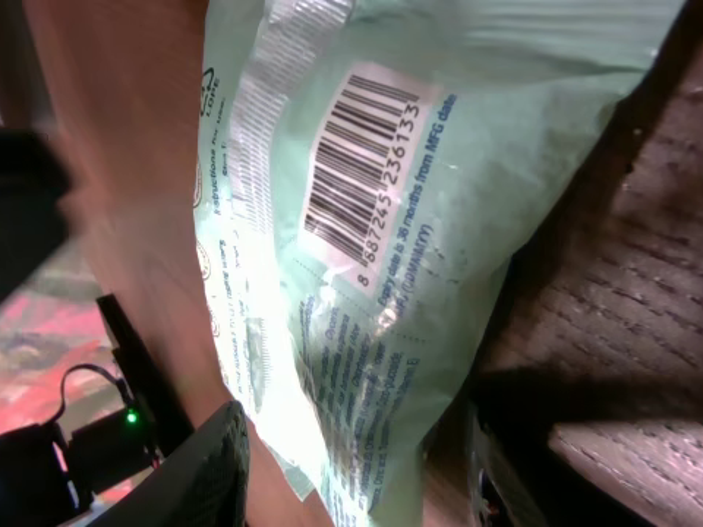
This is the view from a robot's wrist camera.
<question>What's the distance to pixel (154, 292) from the camera position?</question>
<answer>The depth is 34.3 centimeters.</answer>
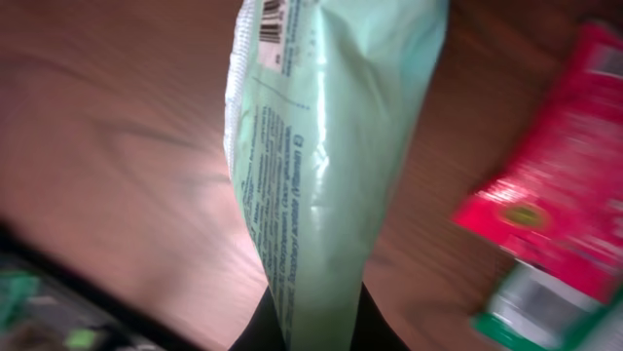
<question>What's the distance to pixel (101, 271) from the camera position?</question>
<answer>The depth is 33.1 centimeters.</answer>
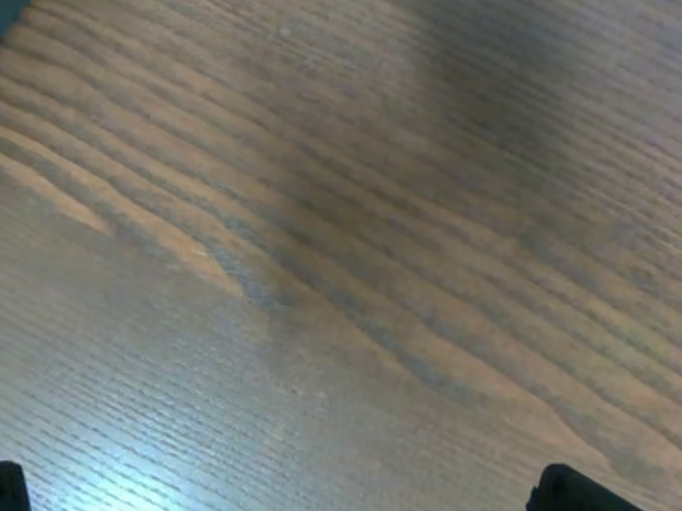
<question>What's the distance to pixel (641, 416) from the camera position?</question>
<answer>The depth is 25.5 centimeters.</answer>
